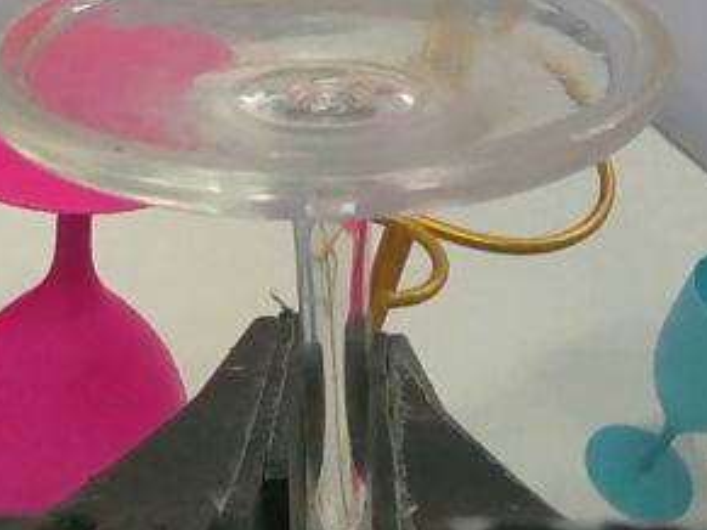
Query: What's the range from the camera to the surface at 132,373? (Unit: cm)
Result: 26.8cm
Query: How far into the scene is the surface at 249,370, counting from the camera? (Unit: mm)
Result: 117mm
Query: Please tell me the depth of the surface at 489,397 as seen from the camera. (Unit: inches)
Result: 25.2in
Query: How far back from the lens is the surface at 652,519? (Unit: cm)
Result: 59.6cm
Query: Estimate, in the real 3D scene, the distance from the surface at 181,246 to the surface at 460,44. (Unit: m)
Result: 0.582m
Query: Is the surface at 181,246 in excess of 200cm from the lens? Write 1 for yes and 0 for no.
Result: 0
